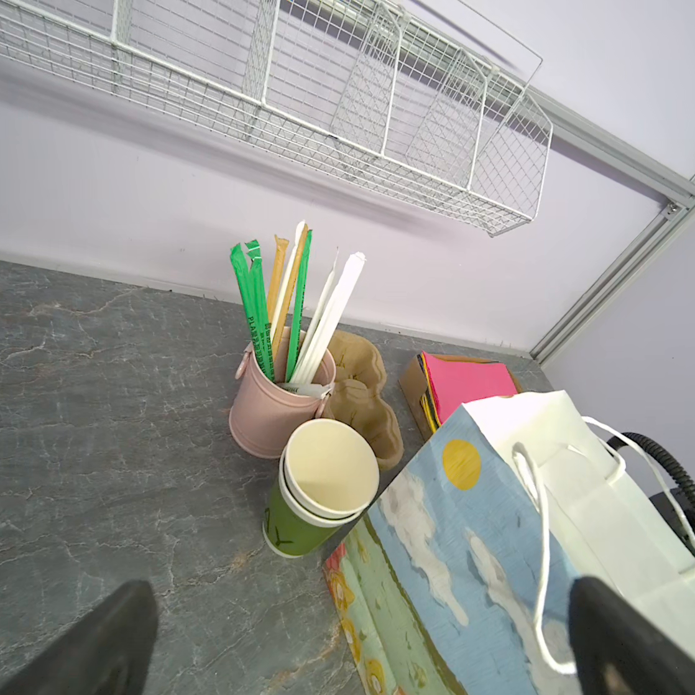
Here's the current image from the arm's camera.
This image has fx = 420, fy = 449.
With the pink bucket at column 269, row 410 as the destination, does the bag at column 460, row 648 travel closer to the camera or farther from the camera?
farther
Is the end effector positioned to the left of the bag at column 460, row 648? (yes/no)
Yes.
The pink bucket at column 269, row 410 remains still. In the picture, must the bag at column 460, row 648 travel down or up to get to it?
up
Would the pink bucket at column 269, row 410 require a move to the left to line up with the stationary gripper? (yes/no)
No.
